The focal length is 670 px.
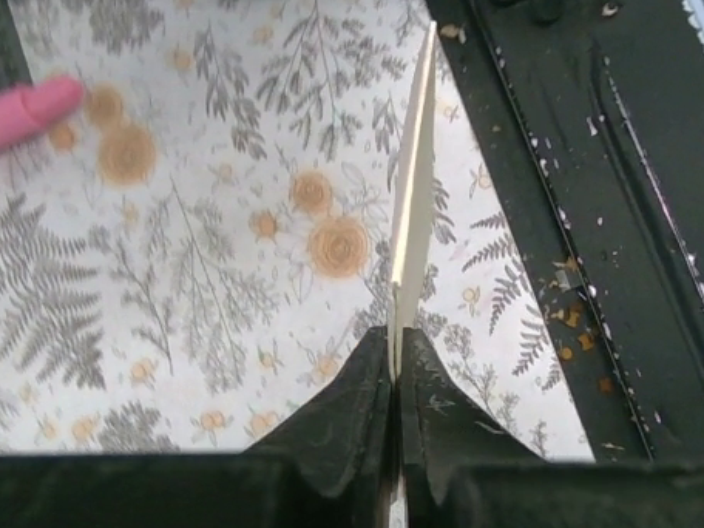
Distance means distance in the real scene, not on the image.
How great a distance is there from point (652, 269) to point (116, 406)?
36.5 centimetres

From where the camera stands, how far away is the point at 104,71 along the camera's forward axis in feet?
1.638

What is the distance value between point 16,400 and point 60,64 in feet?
0.812

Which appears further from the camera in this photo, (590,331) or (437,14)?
(437,14)

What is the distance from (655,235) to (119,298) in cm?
35.9

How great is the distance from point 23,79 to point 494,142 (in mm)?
348

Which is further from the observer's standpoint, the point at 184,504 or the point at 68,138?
the point at 68,138

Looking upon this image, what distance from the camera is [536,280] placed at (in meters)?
0.411

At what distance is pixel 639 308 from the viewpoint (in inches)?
15.28

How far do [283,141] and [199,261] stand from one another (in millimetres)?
100

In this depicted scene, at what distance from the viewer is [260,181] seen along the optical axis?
0.460m

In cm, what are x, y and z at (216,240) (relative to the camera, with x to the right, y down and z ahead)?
(-9.1, -1.6, 46.4)

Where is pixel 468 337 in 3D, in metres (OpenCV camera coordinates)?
(0.074, 0.046, 0.414)

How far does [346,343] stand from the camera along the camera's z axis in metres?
0.434

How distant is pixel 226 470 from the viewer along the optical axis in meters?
0.034

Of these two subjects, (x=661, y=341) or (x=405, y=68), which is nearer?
(x=661, y=341)

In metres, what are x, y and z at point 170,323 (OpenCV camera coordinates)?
(-0.123, 0.041, 0.466)

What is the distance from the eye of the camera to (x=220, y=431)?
450 mm

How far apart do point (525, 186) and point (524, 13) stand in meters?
0.113

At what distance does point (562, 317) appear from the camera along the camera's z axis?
0.405 meters

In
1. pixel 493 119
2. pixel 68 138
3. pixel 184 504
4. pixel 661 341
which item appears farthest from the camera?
pixel 68 138

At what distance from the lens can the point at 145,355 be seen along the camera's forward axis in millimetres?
468

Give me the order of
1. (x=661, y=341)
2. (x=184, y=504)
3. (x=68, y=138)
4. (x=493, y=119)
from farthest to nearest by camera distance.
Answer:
(x=68, y=138) > (x=493, y=119) > (x=661, y=341) > (x=184, y=504)
